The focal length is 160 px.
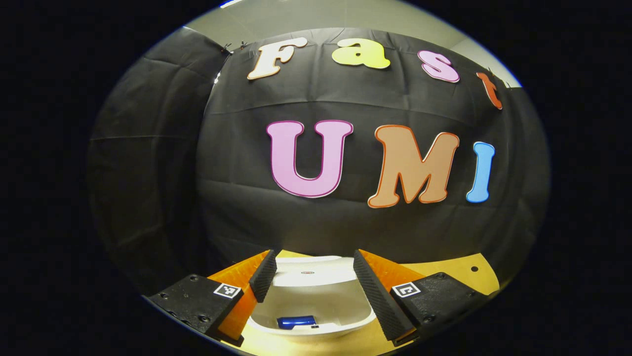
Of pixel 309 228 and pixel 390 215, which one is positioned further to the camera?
pixel 309 228

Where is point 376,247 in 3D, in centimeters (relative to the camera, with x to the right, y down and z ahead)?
(24.0, 30.4, 53.2)

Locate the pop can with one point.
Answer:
[295,322]

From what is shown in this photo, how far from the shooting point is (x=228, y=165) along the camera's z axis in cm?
60.4

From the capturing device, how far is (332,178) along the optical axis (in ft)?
1.653

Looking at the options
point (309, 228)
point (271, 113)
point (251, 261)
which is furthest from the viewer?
point (309, 228)

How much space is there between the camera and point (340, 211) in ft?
1.718

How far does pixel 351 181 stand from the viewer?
0.490 meters

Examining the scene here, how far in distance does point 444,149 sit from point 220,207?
0.981 meters

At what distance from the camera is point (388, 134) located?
38.8cm

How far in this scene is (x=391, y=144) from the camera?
1.313 feet

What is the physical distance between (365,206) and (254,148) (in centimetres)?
47.6

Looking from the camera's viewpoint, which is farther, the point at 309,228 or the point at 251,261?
the point at 309,228

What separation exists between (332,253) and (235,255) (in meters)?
0.586

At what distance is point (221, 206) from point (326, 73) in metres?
0.802

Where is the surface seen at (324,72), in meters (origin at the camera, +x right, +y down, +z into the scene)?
(0.030, -0.443, 0.445)

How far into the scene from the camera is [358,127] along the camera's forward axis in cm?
44.8

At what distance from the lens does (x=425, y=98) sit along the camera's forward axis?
0.365 metres
